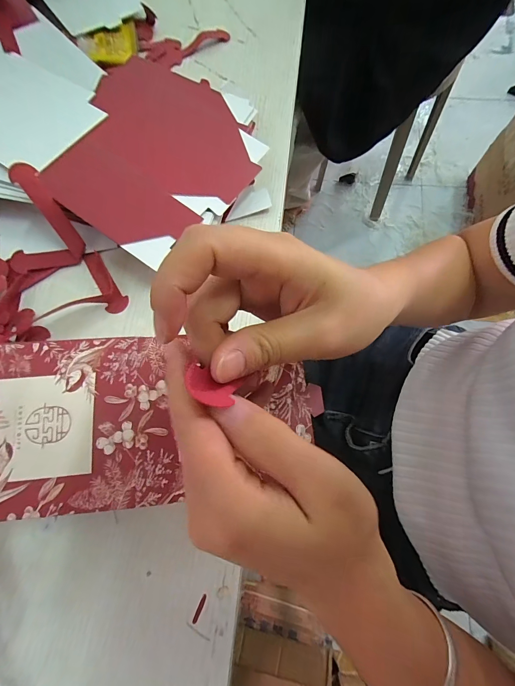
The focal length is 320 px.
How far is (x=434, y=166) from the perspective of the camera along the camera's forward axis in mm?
1190

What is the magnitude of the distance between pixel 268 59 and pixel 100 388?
41.7 centimetres

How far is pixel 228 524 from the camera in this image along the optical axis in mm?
108

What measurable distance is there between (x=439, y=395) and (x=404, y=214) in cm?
106.9

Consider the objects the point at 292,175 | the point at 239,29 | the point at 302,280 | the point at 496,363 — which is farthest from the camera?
the point at 292,175

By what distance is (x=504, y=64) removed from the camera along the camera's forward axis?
1.35m

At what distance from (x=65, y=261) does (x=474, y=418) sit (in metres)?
0.37

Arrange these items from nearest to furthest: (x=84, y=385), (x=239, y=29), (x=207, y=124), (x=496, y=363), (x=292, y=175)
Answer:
(x=84, y=385)
(x=496, y=363)
(x=207, y=124)
(x=239, y=29)
(x=292, y=175)

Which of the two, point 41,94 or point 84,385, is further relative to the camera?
point 41,94

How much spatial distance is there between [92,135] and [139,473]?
0.31m

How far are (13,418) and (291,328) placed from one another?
0.17 metres

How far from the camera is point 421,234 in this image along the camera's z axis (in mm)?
1118

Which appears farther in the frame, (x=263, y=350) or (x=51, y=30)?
(x=51, y=30)

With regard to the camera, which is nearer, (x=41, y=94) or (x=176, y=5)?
(x=41, y=94)

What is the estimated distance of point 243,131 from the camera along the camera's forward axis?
306 millimetres

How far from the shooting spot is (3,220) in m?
0.31

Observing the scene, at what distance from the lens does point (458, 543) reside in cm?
24.4

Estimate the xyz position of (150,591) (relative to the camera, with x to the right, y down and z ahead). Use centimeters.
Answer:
(-7.3, 16.8, 21.6)

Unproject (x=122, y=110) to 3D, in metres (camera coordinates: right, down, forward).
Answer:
(-0.130, -0.224, 0.309)

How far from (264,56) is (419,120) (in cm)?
115.1

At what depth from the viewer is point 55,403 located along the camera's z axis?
18.7 centimetres

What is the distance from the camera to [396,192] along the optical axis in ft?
3.86

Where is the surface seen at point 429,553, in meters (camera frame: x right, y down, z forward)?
(0.143, 0.175, 0.266)
